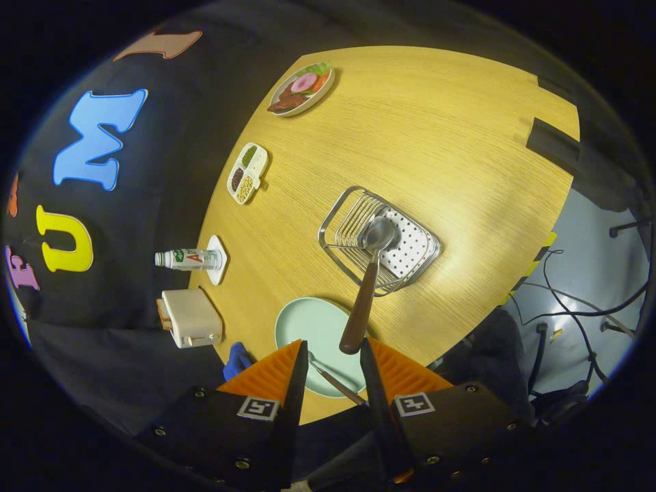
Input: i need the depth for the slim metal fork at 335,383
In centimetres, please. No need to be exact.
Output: roughly 29 cm
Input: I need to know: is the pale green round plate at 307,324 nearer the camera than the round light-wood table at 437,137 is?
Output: no
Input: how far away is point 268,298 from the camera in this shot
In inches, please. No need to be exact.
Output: roughly 17 in
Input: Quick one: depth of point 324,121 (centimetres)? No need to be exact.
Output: roughly 41 cm
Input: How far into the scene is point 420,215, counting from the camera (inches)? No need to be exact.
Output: roughly 11 in
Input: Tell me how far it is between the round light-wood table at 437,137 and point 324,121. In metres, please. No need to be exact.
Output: roughly 0.26 m
